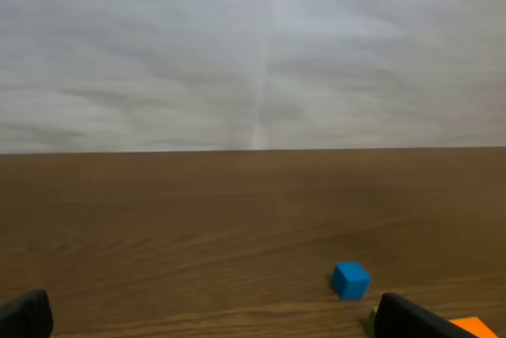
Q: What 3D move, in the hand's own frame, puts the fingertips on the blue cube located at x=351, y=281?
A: 13.0 cm right, 15.9 cm down, 19.8 cm forward
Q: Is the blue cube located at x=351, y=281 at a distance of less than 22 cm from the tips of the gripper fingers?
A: no
